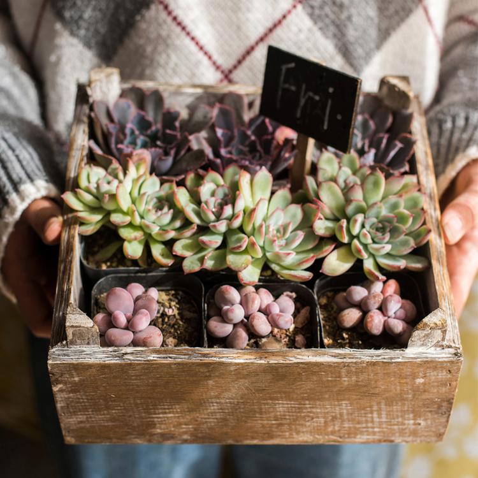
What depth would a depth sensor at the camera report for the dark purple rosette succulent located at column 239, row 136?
~65.9 centimetres
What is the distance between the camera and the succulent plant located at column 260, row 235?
~58.4 centimetres
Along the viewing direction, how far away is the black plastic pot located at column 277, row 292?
~60.3 centimetres
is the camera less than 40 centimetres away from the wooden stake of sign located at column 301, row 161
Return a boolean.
false
